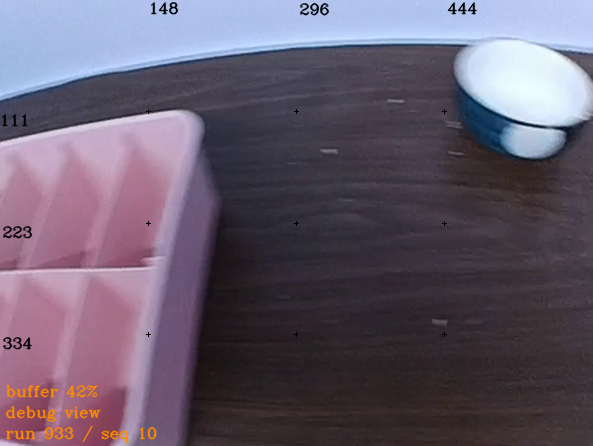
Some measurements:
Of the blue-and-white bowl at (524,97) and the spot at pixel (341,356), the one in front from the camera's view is the spot at pixel (341,356).
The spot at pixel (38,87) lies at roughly 21.7 inches from the camera.
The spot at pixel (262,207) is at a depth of 14.4 inches.
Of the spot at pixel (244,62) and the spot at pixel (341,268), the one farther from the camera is the spot at pixel (244,62).
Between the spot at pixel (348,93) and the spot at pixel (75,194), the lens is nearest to the spot at pixel (75,194).
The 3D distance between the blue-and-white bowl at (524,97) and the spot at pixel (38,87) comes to 23.1 inches.
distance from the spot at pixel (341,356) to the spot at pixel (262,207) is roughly 5.4 inches
